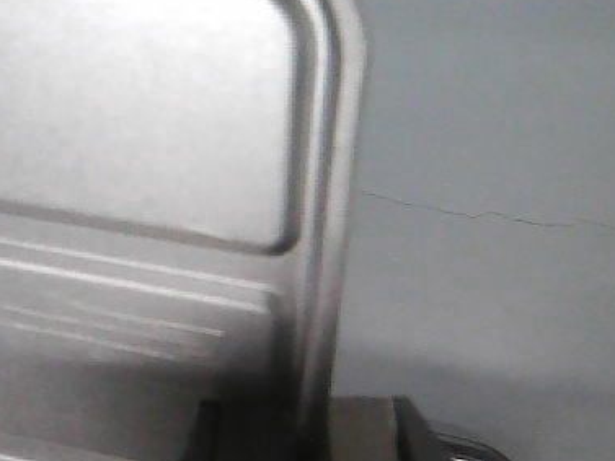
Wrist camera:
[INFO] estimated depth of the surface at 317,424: 0.107 metres
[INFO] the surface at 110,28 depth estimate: 0.109 metres
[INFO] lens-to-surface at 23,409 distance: 0.125 metres
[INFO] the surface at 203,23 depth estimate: 0.105 metres
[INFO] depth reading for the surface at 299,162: 0.110 metres
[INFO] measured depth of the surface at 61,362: 0.118 metres
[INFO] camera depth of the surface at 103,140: 0.113 metres
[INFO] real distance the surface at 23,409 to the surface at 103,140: 0.045 metres
